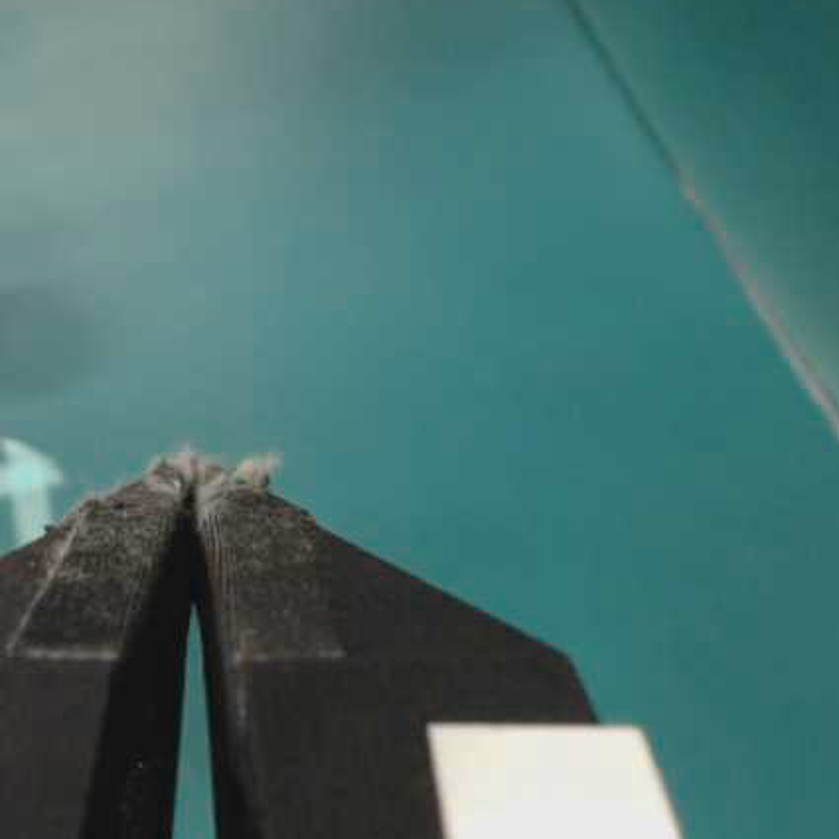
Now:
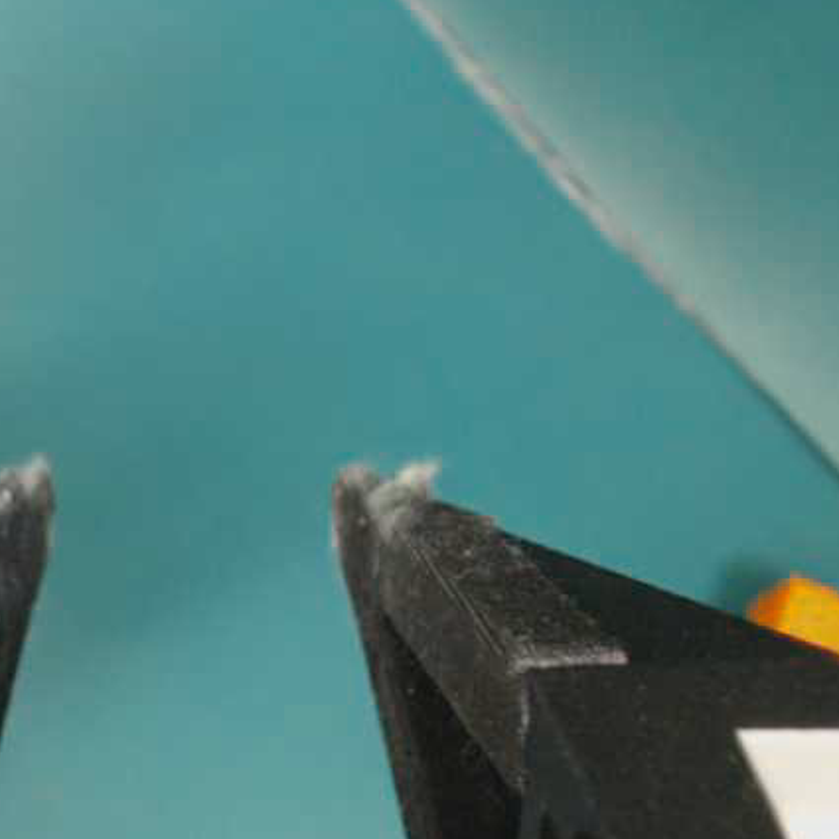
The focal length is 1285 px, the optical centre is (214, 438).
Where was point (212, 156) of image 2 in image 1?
[600, 442]
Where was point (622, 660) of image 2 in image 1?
on the gripper
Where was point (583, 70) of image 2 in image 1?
out of view
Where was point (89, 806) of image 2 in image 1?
out of view
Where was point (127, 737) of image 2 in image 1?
out of view
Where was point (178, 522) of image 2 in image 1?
hidden
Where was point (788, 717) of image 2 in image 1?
on the gripper
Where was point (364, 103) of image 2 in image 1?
[742, 427]
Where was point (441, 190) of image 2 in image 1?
[803, 515]
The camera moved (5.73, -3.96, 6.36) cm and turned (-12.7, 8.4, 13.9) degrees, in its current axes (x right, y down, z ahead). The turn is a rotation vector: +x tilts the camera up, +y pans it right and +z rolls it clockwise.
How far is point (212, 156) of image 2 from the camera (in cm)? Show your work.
Same point in image 1: (600, 442)
Lens distortion: small
Without the rotation = (600, 442) rotated by (12.7, -8.4, -13.9) degrees = (367, 88)
Disparity in x = 367 - 212 = 155 px
Pixels from centre = 367 - 214 = 153 px
Depth = (focal length × move right - pixels from centre × move ahead) / disparity = (1285 × 5.73 - 153 × 6.36) / 155 = (7363.05 - 973.08) / 155 = 6389.97 / 155 = 41.2 cm
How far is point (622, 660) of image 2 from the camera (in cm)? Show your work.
Same point in image 1: it moves with the camera, so can't triangulate
Depth ≈ 9.1 cm
